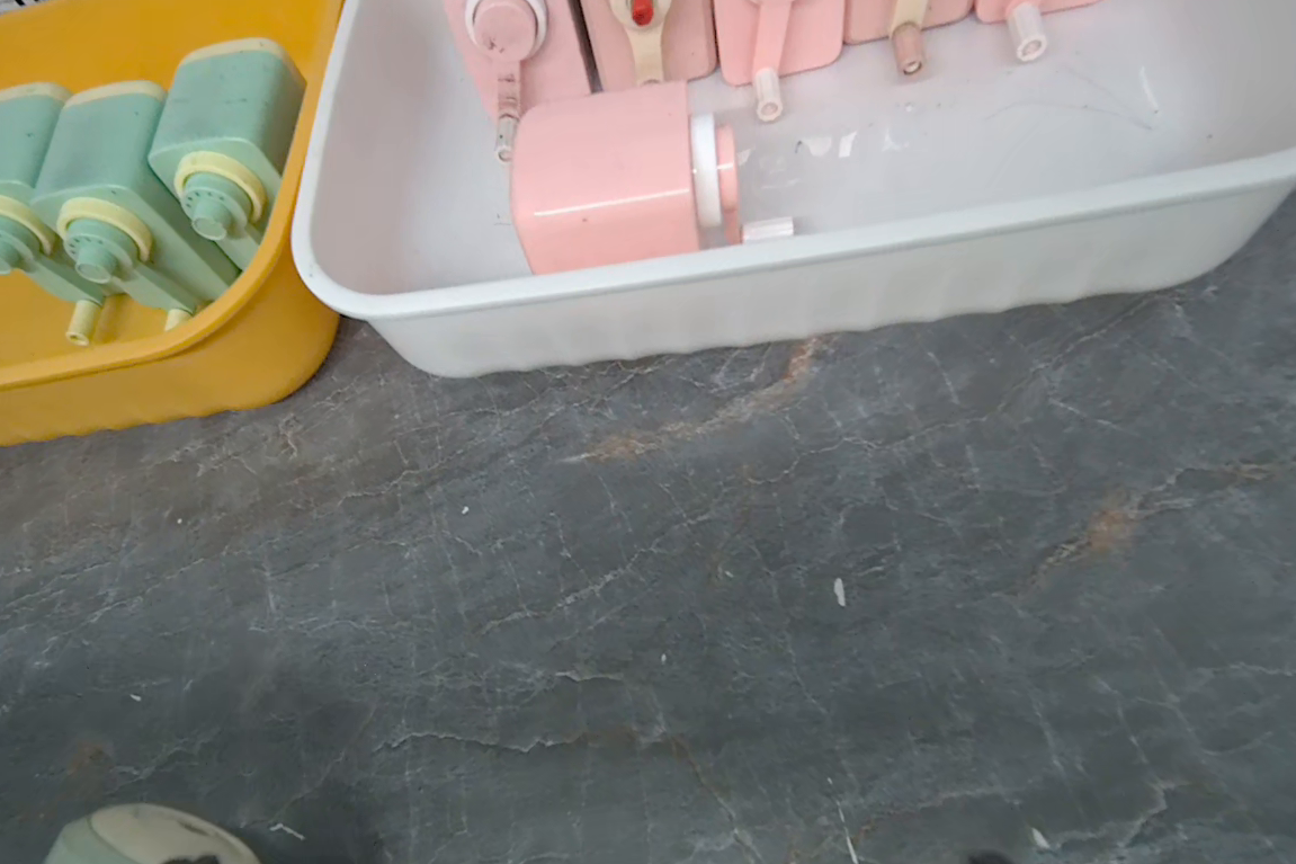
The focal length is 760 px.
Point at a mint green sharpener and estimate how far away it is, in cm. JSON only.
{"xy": [220, 150], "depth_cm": 31.8}
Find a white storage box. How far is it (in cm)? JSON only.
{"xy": [1128, 122], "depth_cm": 29.7}
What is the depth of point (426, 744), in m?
0.267
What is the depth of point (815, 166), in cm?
32.7
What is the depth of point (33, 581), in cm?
34.4
